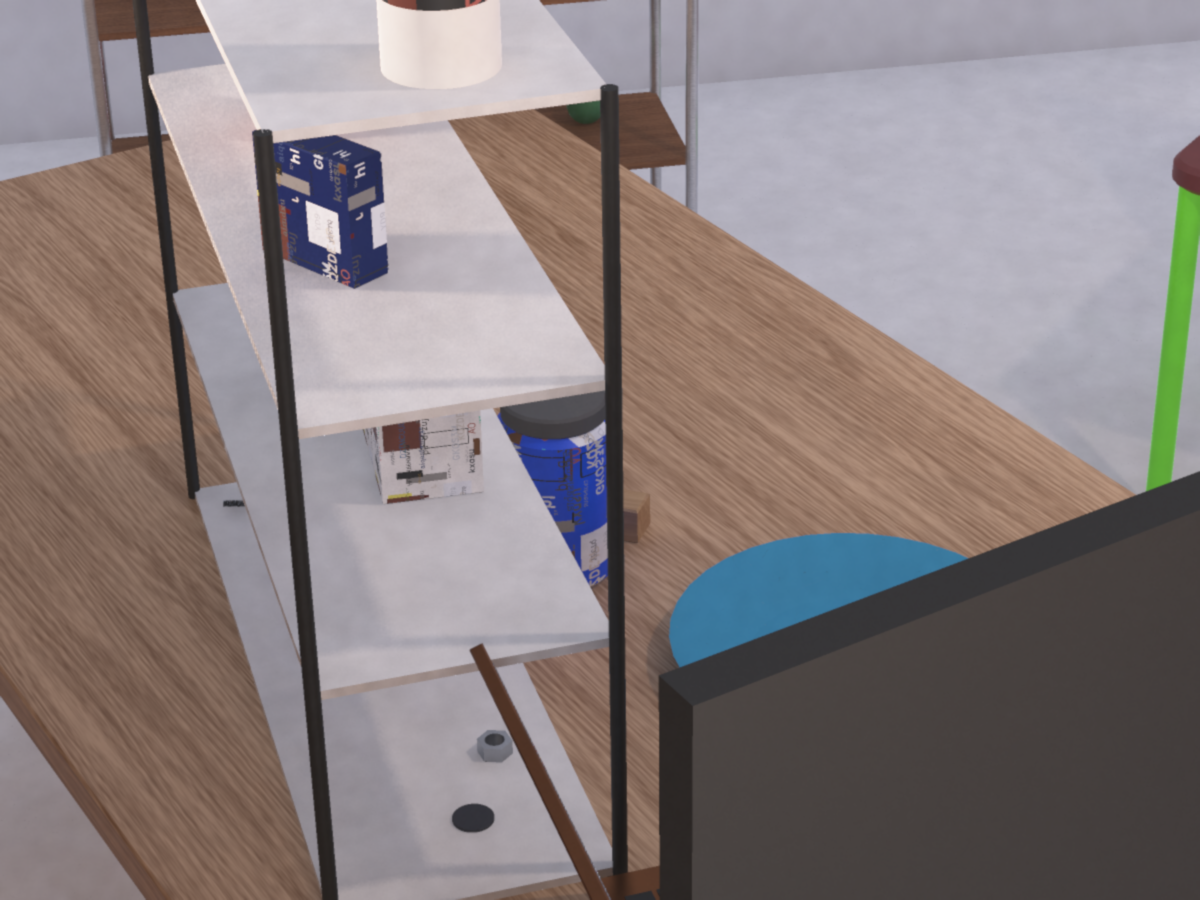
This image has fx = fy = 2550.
does the camera sit more than 200 cm from the nut at (494, 746)
(yes/no) No.
What's the camera's distance to the box at (332, 208)? [cm] Number only. 140
depth from camera for the coin at (473, 818)
[cm] Number only. 152
What depth does the camera see the surface at (155, 134) at? [cm] Number only. 171
Guess how far the surface at (386, 865) is from the lens. [cm] Number only. 149
